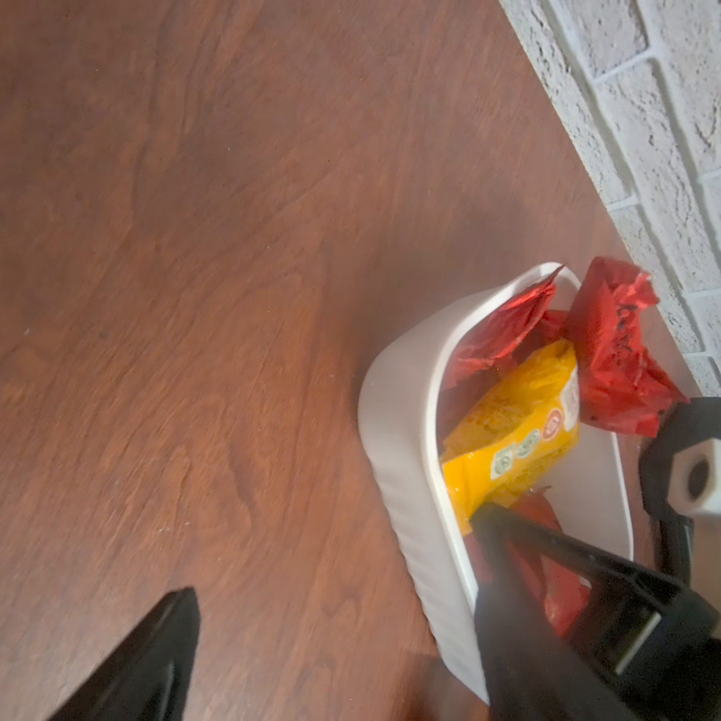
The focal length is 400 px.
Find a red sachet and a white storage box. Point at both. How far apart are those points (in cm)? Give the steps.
Red sachet: at (627, 386), depth ≈ 22.6 cm
White storage box: at (443, 564), depth ≈ 20.6 cm
Difference in the image plane ≈ 13.7 cm
Depth difference = 22.6 - 20.6 = 2.0 cm
Distance = sqrt(difference in the image plane^2 + depth difference^2) = sqrt(13.7^2 + 2.0^2) = 13.8 cm
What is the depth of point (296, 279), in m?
0.204
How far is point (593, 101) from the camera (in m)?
0.359
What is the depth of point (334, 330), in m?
0.218
